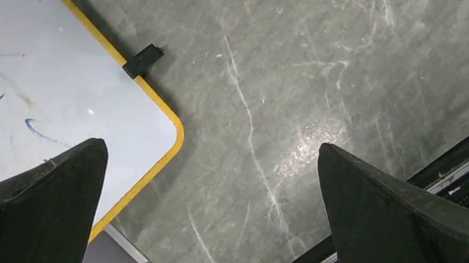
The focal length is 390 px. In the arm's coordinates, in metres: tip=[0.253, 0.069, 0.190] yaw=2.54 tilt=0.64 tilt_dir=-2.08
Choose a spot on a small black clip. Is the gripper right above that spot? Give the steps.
Small black clip: at (142, 61)
Where the gripper would land: (236, 74)
Gap right in the image ~ -0.071 m
Gap up in the image ~ 0.015 m
Image right, in the arm's axes = (cos(yaw), sin(yaw)) = (cos(2.54), sin(2.54)) = (-0.824, 0.566)
Image up, in the arm's axes = (-sin(yaw), cos(yaw)) = (-0.566, -0.824)
Move = gap right * image right + gap up * image up = -0.071 * (-0.824, 0.566) + 0.015 * (-0.566, -0.824) = (0.050, -0.053) m
New position = tip + move = (0.253, 0.069) + (0.050, -0.053) = (0.303, 0.016) m
Length of the move = sqrt(0.050**2 + (-0.053)**2) = 0.073 m
Lined up (within 0.02 m)? 0.073 >= 0.02, so no
